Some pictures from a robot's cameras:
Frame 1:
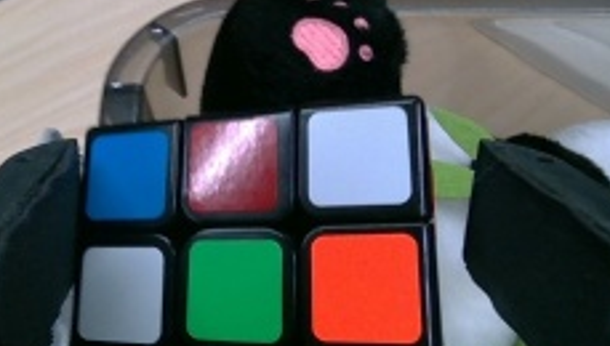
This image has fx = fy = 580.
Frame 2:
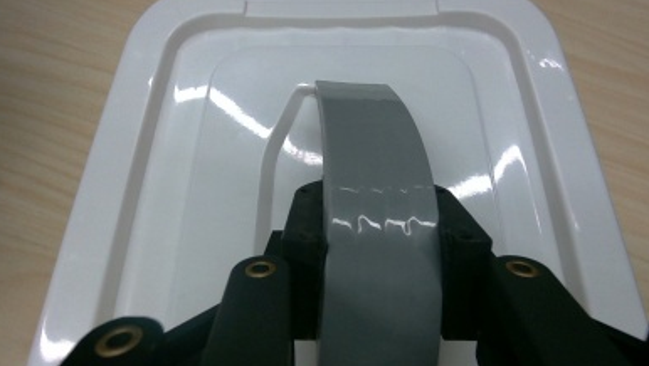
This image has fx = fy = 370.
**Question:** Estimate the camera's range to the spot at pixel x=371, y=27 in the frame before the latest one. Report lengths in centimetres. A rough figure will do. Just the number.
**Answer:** 14

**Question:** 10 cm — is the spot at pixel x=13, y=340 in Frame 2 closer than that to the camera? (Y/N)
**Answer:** N

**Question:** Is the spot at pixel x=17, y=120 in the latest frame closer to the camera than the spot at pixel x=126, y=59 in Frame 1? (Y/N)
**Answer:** N

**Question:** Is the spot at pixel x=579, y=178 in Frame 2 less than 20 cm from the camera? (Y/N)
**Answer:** Y

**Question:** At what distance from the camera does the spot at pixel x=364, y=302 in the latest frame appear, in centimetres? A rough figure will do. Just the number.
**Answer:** 7

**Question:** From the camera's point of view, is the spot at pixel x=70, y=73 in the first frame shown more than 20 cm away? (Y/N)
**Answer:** Y

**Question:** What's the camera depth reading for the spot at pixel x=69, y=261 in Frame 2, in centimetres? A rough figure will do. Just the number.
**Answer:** 15

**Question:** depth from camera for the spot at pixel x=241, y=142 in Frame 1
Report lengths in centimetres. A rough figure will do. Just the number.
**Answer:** 9

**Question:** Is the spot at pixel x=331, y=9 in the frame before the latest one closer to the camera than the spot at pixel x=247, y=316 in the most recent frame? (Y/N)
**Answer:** N

